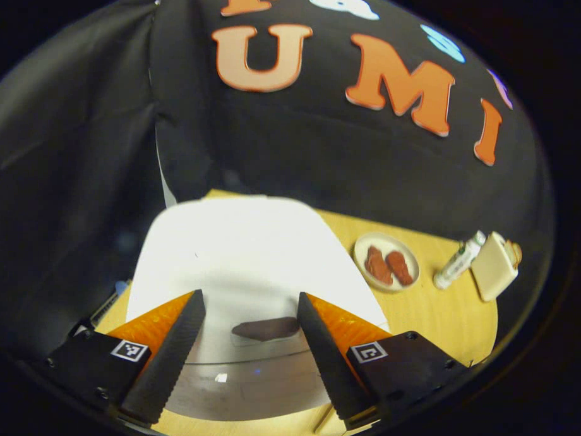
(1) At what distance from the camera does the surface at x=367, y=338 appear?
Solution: 0.087 m
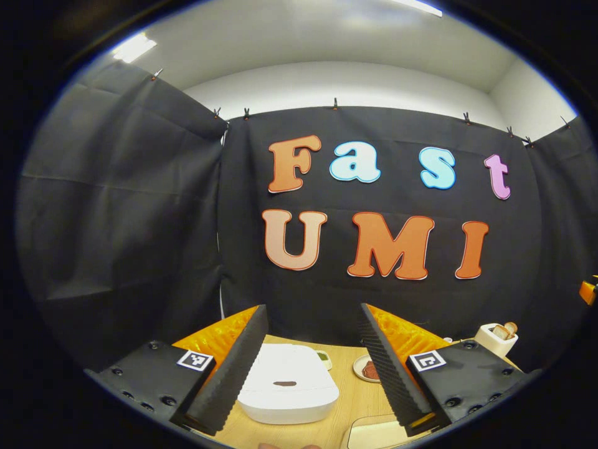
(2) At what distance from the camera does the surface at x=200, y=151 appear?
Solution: 0.903 m
